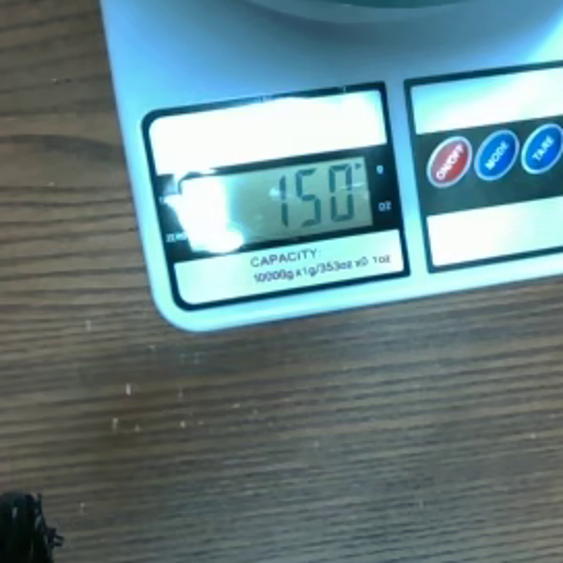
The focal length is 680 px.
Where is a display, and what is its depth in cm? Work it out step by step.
Pixel: (294, 201)
Edges: (182, 217), (369, 194)
Apparent size = √((369 − 182)² + (217 − 194)²) = 188 px
Actual size ≈ 5.3 cm
Distance from the camera = focal length × actual size ÷ apparent size = 680 × 5.3 ÷ 188 = 19.2 cm
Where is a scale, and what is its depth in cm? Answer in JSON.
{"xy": [386, 156], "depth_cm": 19.2}
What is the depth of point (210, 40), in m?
0.182
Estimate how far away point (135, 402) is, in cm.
20.4
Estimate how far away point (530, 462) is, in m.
0.220
